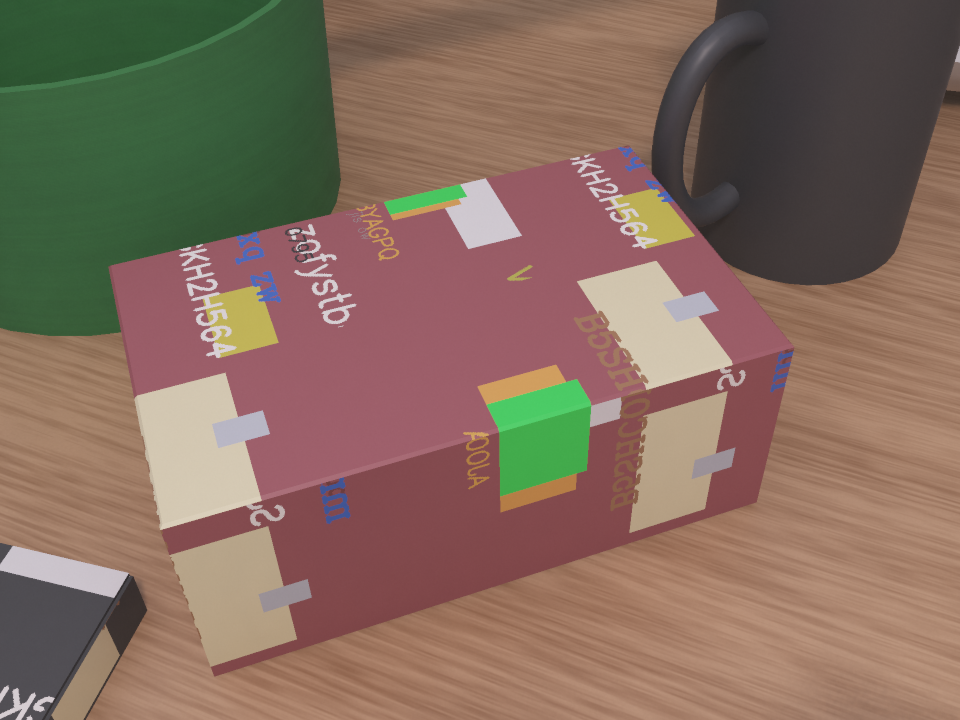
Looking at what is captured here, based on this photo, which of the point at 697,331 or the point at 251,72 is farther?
the point at 251,72

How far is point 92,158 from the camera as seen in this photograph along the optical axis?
330mm

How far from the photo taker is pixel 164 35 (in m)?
0.48

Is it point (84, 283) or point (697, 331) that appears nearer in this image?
point (697, 331)

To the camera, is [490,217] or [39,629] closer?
[39,629]

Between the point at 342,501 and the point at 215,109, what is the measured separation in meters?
0.15

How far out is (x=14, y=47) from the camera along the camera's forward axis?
0.46m

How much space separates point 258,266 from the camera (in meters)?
0.30

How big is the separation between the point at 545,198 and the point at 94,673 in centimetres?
17.5

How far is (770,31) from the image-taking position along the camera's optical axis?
0.33 metres

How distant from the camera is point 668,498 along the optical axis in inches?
11.96

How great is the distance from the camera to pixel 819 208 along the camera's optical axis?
0.37 m

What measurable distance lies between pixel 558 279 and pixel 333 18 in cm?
29.0

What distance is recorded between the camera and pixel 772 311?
38.0 cm

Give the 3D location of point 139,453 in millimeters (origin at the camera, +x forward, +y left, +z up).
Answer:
(341, 104, -28)

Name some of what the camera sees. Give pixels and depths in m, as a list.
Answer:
- mug (807,130): 0.348 m

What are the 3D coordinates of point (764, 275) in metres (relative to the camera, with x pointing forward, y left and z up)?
(0.391, -0.099, 0.030)

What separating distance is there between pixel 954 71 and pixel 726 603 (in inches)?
9.82
